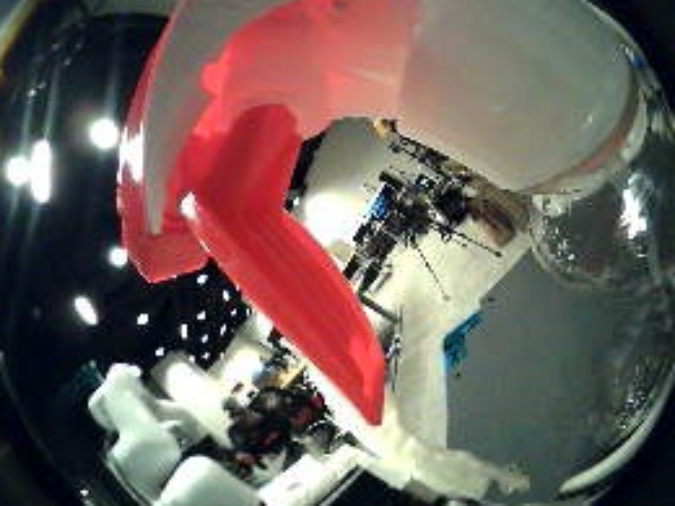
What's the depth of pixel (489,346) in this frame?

21.3 centimetres

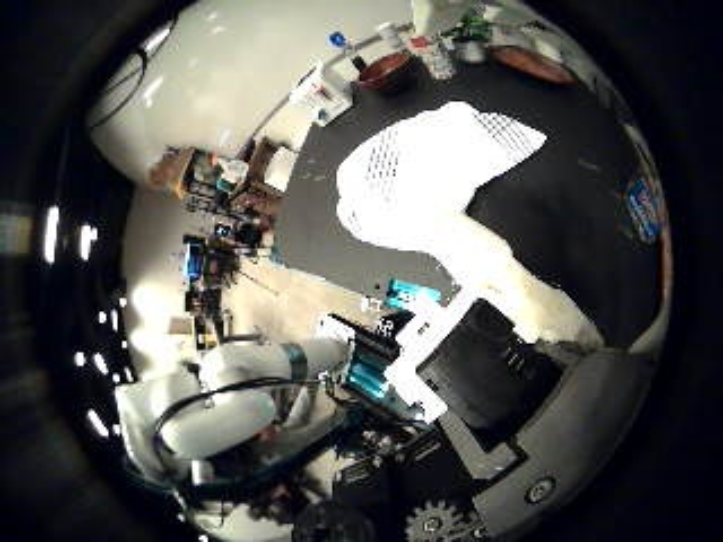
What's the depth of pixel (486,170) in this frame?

21.1 centimetres

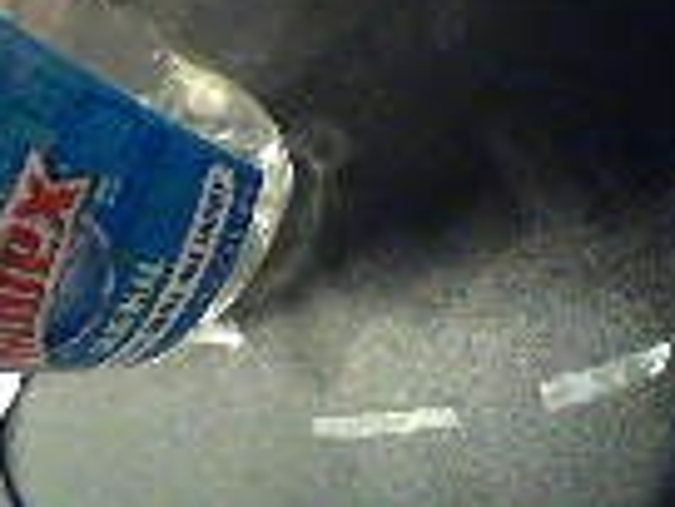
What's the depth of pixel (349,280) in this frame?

13.9 centimetres

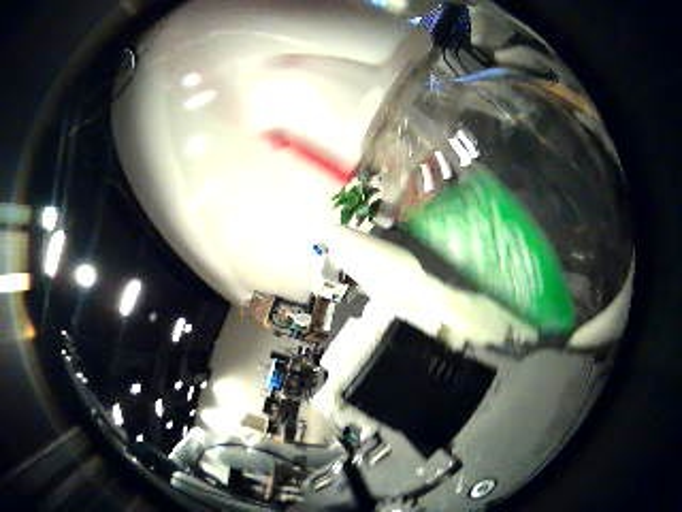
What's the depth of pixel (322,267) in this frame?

92.8 centimetres

